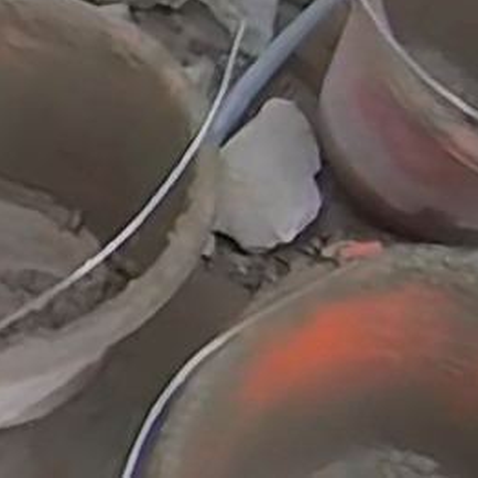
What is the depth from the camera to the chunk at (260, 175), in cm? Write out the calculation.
Edges: (267, 101), (266, 250)
Actual size parallel to the image plane: about 10.2 cm
Size in pixels = sqrt((267 - 266)^2 + (250 - 101)^2) = 149 px
Focal length: about 1090 px
Depth = focal length * actual size / size in pixels = 1090 * 10.2 / 149 = 74.6 cm
